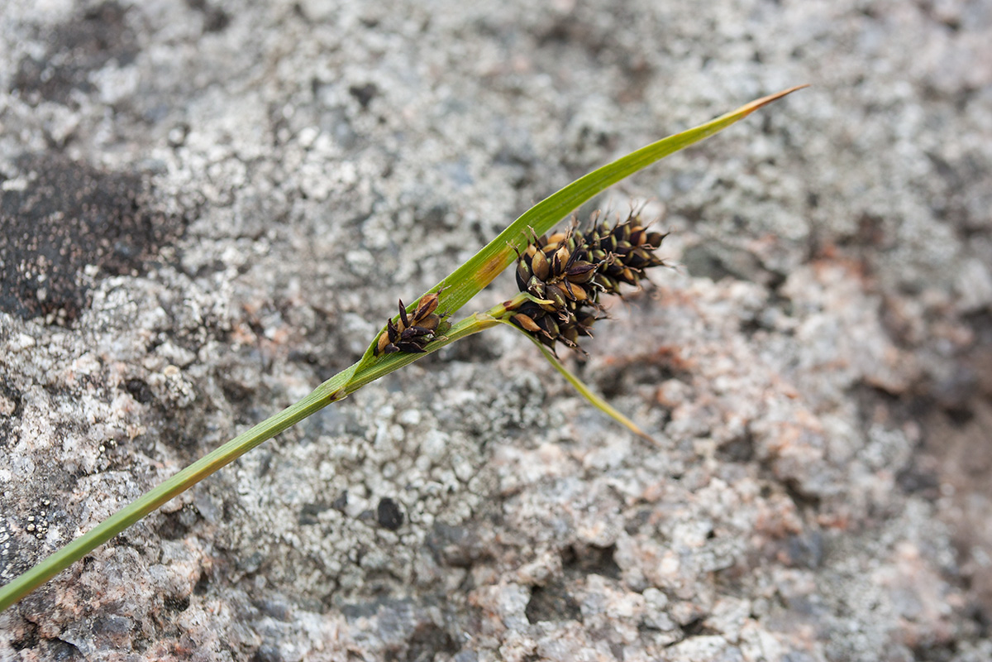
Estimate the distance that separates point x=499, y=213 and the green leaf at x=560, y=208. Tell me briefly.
That's roughly 2.5 centimetres.
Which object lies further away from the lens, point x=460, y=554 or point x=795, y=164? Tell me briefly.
Looks like point x=795, y=164.
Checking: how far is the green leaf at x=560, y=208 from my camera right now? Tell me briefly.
Roughly 7.6 centimetres.
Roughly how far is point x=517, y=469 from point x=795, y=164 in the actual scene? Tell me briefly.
Roughly 5.3 centimetres.
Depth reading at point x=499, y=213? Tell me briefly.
10.0 centimetres, roughly.
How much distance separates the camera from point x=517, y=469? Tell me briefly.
Roughly 8.8 centimetres from the viewpoint.
